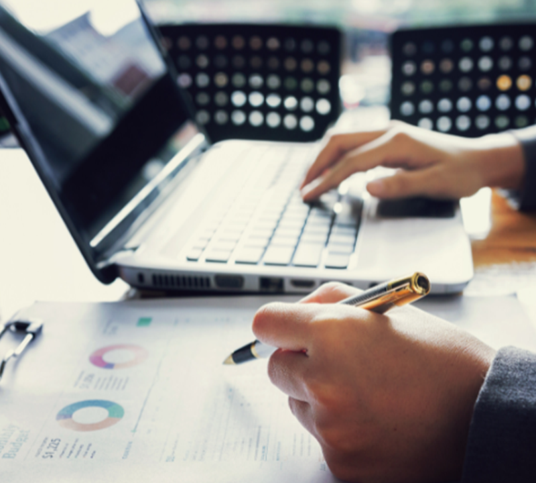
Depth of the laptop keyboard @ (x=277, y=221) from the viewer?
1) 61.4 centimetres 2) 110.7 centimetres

1

